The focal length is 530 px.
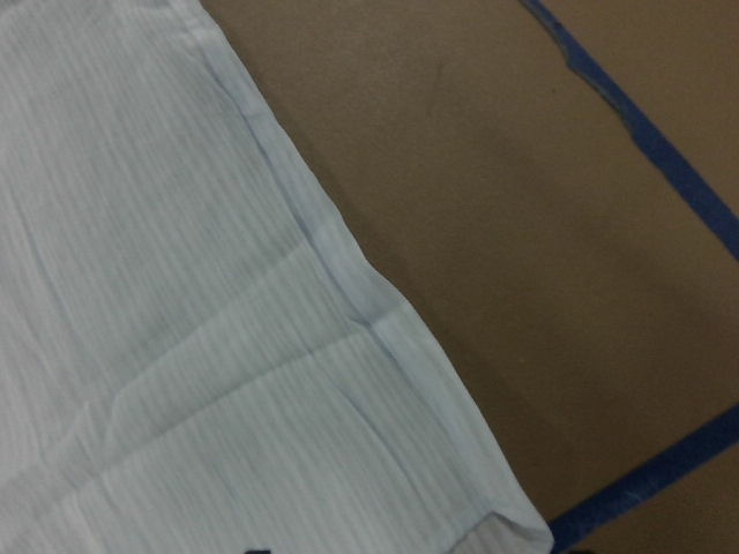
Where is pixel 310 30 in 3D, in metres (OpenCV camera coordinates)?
(-0.028, -0.113, 0.245)

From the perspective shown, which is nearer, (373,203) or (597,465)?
(597,465)

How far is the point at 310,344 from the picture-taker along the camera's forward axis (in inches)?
8.52

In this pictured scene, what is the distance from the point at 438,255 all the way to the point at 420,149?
46 millimetres

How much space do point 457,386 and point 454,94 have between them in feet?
0.39

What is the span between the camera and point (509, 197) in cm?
21.1

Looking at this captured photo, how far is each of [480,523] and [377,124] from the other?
0.16 metres

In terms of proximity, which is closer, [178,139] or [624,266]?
[624,266]

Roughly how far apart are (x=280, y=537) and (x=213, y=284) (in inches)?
4.18

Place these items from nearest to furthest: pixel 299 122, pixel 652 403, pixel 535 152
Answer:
pixel 652 403
pixel 535 152
pixel 299 122

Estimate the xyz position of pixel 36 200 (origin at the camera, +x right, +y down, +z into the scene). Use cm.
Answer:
(-16.2, -3.6, 25.9)

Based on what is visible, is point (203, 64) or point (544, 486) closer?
point (544, 486)

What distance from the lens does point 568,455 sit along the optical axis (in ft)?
0.62

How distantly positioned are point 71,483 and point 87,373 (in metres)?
0.05

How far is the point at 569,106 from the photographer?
212 mm

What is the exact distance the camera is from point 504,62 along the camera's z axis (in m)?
0.22

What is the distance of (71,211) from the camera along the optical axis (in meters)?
0.25

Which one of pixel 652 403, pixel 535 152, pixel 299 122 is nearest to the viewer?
pixel 652 403

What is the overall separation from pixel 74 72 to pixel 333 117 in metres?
0.14

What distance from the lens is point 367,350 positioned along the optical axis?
0.21m

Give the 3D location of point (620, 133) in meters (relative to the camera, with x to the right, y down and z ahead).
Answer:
(0.096, -0.055, 0.206)

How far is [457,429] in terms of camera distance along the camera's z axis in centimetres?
19.7

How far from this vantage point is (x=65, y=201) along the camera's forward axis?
0.26 m
